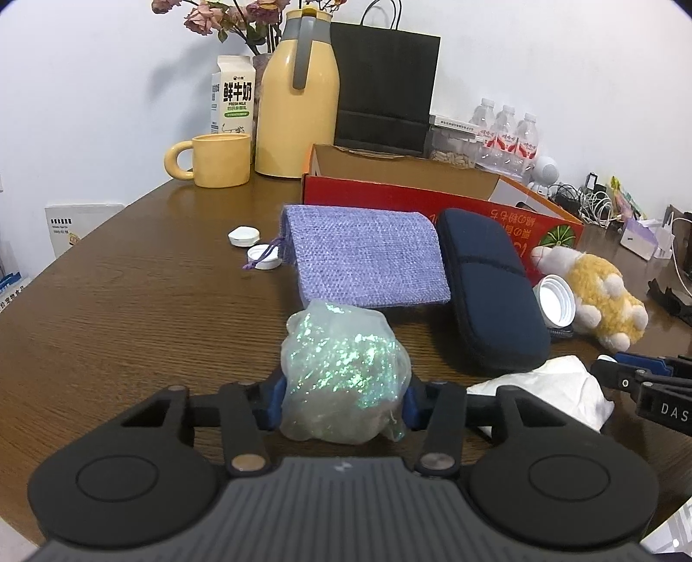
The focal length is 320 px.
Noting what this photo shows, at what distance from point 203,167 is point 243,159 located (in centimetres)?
6.4

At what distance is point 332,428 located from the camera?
0.115 meters

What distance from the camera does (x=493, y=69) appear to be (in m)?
0.599

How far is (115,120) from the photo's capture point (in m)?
0.652

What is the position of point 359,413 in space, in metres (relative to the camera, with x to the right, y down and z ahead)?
(0.006, 0.046, 0.112)

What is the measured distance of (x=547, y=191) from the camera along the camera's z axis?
71.4cm

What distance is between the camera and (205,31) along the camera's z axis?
399 mm

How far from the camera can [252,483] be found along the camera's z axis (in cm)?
5.2

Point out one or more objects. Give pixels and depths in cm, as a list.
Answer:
- worktop (130,303): 20.3 cm
- shiny bag (342,368): 11.6 cm

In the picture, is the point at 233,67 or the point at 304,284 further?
the point at 233,67

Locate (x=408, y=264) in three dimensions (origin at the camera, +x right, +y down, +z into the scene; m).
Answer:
(0.039, -0.015, 0.193)

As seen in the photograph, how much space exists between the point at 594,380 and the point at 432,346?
12.7cm

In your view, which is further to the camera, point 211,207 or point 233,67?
point 233,67

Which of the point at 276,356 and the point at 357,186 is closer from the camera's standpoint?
the point at 276,356

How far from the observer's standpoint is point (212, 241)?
0.296 meters

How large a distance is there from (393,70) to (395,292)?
1.871 feet

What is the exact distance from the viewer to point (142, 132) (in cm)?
68.2

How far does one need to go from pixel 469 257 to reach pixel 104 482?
222mm
